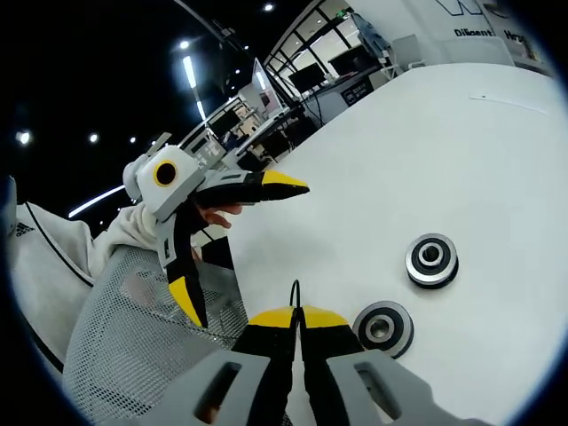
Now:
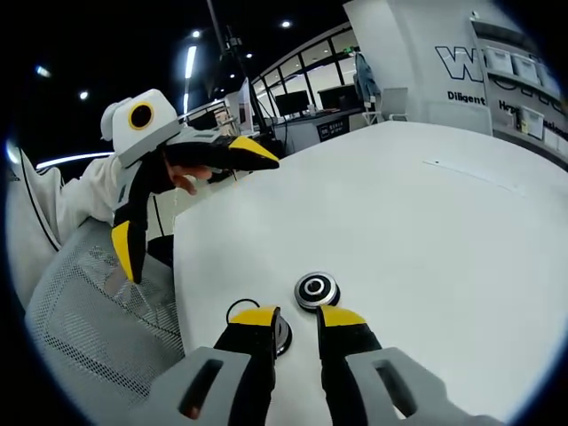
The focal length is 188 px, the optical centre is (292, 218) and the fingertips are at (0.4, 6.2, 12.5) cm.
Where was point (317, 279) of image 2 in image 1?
[432, 243]
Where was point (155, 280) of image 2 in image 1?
[216, 287]
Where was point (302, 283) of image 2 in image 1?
[414, 251]
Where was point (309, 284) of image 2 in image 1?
[423, 251]
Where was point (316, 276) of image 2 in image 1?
[430, 240]
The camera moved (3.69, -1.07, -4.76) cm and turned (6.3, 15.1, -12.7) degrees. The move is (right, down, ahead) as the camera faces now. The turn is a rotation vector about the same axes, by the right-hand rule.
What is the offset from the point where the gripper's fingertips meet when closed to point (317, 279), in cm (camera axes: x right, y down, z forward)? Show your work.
In image 1: (432, 243)
Lens distortion: too large to triangulate
Depth ≈ 17.5 cm
Right of the camera ≈ 2.4 cm
Down from the camera ≈ 5.9 cm
Offset = (right, down, depth) - fingertips = (2.4, 5.9, 17.5) - (0.4, 6.2, 12.5) = (2.0, -0.3, 5.0) cm
Between the fingers? no
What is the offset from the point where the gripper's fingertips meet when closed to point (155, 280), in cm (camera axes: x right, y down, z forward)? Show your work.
In image 1: (216, 287)
Lens distortion: too large to triangulate
Depth ≈ 24.0 cm
Right of the camera ≈ -22.9 cm
Down from the camera ≈ 10.5 cm
Offset = (right, down, depth) - fingertips = (-22.9, 10.5, 24.0) - (0.4, 6.2, 12.5) = (-23.3, 4.3, 11.5) cm
Between the fingers? no
